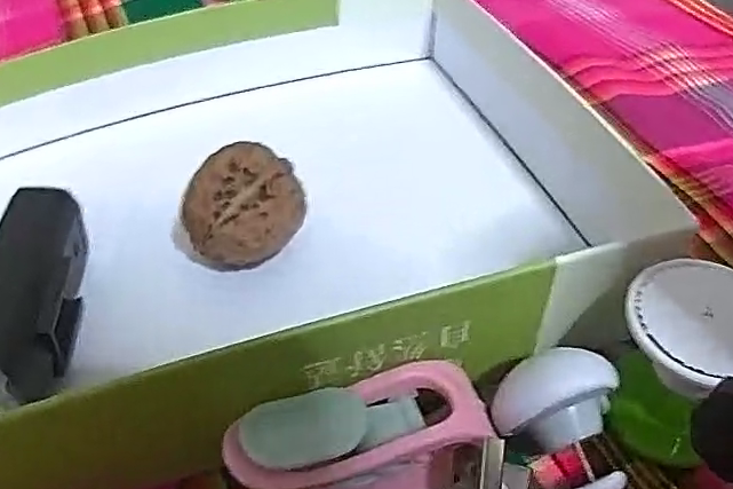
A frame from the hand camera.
Which thirds line would the green-and-white box at column 480, row 217 have to cross the centre of the frame to reach: right or left?
(1) right
(2) left
=> (2)
After the wrist spins the camera 180 degrees about its viewing axis, where does the green-and-white box at column 480, row 217 appear, left or right?
(1) left
(2) right
=> (1)
